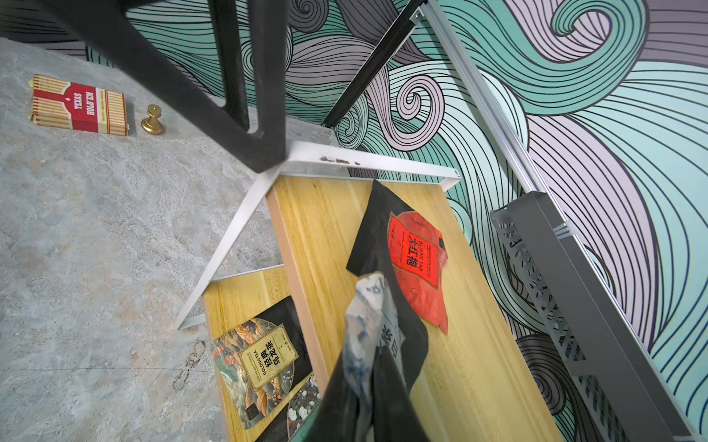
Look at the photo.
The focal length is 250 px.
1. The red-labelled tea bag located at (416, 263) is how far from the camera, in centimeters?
About 18 centimeters.
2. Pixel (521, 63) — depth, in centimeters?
About 46 centimeters.
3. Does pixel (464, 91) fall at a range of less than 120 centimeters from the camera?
Yep.
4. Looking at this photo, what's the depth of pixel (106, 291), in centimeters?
About 31 centimeters.
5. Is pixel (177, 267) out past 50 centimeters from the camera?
Nope.
